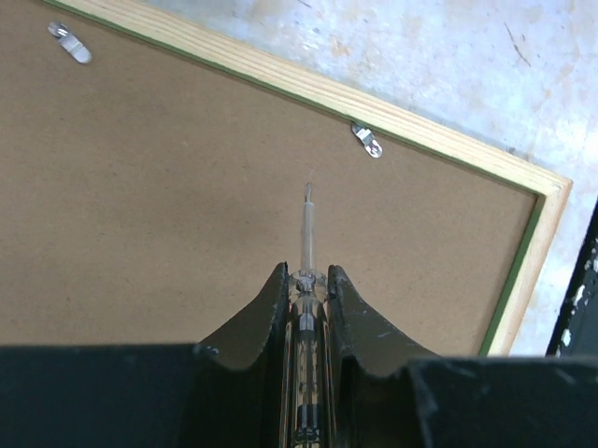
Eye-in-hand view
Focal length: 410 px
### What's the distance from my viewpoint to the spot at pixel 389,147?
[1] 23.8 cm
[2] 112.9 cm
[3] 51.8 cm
1

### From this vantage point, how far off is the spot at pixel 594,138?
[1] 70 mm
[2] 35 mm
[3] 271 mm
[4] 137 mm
3

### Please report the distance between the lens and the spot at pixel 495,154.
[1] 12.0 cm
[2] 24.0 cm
2

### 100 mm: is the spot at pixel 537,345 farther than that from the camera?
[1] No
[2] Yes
2

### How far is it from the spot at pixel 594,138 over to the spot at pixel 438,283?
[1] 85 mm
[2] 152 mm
2

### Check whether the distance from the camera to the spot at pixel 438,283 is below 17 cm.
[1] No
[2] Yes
1

